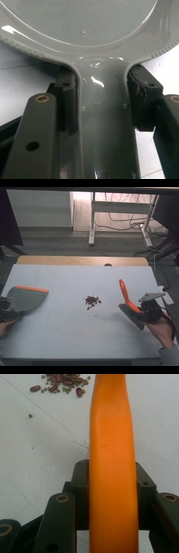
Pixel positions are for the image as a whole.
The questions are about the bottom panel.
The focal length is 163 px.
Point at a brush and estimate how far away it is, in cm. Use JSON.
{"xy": [112, 449], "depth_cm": 8.0}
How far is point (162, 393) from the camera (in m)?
0.229
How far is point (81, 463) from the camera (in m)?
0.103
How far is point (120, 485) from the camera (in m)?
0.074
